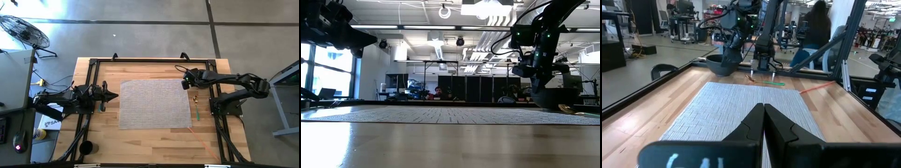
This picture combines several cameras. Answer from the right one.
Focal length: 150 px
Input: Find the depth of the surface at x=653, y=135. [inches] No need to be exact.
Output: 13 in
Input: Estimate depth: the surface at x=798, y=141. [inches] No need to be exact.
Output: 2 in
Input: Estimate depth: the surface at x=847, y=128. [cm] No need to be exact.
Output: 40 cm
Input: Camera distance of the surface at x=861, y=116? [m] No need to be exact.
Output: 0.47 m
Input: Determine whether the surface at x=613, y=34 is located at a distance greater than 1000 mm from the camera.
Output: yes
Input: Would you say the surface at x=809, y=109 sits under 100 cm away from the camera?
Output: yes
